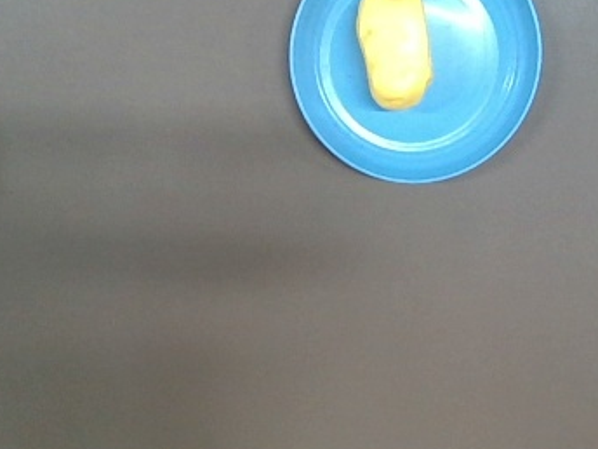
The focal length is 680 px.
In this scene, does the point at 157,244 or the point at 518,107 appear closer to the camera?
the point at 518,107

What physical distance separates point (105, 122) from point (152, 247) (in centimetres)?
11.4

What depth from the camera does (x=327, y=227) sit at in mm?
584

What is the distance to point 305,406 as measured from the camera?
629mm

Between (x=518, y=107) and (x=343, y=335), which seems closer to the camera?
(x=518, y=107)

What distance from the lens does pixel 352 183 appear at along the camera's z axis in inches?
22.50

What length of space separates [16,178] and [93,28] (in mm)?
148

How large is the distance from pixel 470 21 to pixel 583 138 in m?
0.135

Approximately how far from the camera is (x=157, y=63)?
56.7 cm

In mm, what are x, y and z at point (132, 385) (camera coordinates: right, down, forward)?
(-154, 150, 646)

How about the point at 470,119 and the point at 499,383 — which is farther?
the point at 499,383

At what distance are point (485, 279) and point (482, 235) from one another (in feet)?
0.130

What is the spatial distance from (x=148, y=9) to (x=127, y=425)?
38.1 cm

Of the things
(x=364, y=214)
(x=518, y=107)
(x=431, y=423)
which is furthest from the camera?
(x=431, y=423)

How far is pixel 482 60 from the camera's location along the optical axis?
52.7 centimetres

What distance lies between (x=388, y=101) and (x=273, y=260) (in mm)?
178

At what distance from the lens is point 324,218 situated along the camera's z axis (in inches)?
22.92

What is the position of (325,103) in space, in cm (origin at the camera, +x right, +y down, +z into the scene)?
(2.3, -9.8, 54.6)

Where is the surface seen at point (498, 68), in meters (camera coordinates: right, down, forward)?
(0.159, -0.125, 0.525)

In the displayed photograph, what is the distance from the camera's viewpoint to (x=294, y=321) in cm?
60.9

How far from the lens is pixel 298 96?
537mm

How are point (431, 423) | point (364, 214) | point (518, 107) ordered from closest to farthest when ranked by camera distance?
point (518, 107)
point (364, 214)
point (431, 423)

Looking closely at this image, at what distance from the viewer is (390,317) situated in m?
0.597
